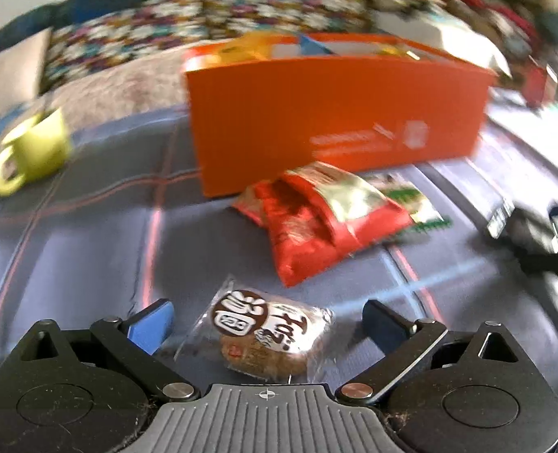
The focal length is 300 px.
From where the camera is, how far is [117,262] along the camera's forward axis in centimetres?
18.7

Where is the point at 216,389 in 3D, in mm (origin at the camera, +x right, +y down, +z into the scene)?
(-14, 37, 61)

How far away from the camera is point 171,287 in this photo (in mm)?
171

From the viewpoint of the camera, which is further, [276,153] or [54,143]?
[54,143]

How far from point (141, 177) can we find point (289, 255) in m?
0.189

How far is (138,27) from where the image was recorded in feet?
3.096

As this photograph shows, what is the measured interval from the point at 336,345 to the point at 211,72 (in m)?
0.171

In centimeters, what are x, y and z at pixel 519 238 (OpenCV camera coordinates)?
(17.1, 0.7, 16.6)

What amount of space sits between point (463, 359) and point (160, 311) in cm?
11.5

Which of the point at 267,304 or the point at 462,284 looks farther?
the point at 462,284

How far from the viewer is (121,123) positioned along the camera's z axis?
1.298 ft

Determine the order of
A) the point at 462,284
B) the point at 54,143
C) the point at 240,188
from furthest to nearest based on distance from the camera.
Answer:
the point at 54,143 → the point at 240,188 → the point at 462,284

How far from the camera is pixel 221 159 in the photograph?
210 millimetres

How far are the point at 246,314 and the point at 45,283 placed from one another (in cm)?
16.3

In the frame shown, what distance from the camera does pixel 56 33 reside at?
2.816ft

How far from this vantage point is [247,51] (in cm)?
22.5

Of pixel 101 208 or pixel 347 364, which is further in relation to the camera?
pixel 101 208

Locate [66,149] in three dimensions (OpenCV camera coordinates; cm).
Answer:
(-27.5, -10.3, 31.6)

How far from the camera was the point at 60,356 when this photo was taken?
0.199ft

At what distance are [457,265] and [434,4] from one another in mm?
1288

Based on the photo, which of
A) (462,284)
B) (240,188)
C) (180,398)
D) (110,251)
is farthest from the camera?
(240,188)

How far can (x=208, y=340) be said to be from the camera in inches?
5.67

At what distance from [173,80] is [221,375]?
74.1 cm
